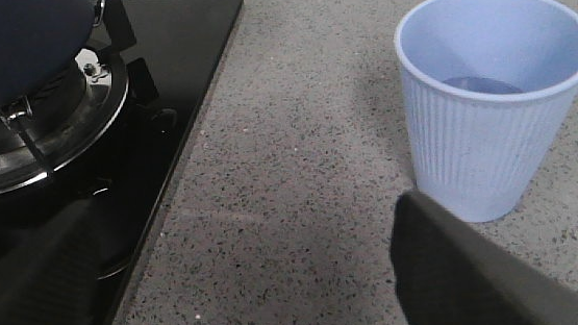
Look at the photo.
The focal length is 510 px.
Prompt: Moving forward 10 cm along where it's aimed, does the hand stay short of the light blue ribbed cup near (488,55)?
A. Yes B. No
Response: A

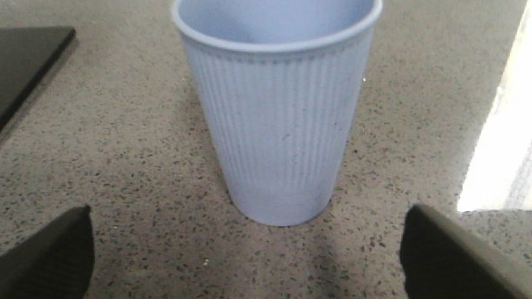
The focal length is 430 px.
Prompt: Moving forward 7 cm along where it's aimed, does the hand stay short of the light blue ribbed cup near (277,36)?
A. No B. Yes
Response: B

